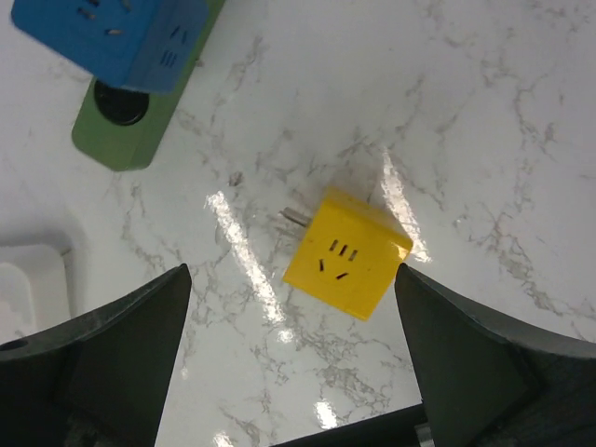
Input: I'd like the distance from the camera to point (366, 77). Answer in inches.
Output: 9.5 inches
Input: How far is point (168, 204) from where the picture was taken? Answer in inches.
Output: 11.0 inches
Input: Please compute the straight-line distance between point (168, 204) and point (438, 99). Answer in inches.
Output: 8.2 inches
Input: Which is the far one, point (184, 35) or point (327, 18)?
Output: Point (327, 18)
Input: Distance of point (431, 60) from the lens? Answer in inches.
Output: 9.3 inches
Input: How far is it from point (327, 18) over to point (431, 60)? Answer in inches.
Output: 2.9 inches
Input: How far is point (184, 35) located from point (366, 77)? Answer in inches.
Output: 4.6 inches
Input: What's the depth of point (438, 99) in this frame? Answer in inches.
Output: 9.5 inches
